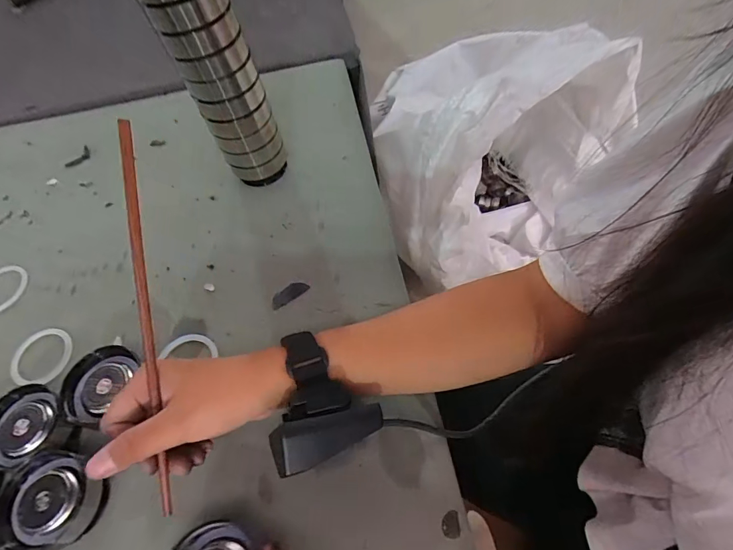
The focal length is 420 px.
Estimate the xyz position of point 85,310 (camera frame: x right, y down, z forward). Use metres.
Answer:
(-0.274, 0.035, 0.410)

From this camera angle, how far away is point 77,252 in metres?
0.450

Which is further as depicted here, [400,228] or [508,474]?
[400,228]

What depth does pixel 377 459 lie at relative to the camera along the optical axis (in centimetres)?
31.4

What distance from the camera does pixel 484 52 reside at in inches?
29.87

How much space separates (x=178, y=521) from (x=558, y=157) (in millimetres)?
802

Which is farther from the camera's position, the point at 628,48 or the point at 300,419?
the point at 628,48

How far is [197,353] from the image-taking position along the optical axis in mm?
374

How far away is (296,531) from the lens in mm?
294

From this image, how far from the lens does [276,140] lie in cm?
45.3

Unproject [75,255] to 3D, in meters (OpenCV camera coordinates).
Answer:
(-0.310, -0.021, 0.448)

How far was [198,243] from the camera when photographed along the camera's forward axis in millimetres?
441

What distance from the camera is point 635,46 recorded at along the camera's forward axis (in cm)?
51.9

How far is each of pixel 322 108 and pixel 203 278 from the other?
27.7 cm

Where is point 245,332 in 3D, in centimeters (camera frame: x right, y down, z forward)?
(-11.2, 5.3, 38.5)

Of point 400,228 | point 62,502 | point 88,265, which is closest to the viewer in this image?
point 62,502

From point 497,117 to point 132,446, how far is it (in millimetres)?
496

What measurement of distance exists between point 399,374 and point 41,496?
0.269 metres

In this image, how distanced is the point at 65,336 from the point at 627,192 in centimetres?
47.7

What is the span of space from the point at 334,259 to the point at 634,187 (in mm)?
260

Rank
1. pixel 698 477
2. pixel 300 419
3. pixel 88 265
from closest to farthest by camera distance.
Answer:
pixel 698 477
pixel 300 419
pixel 88 265

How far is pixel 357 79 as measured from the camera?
1.983 ft

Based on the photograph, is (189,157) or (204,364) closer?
(204,364)
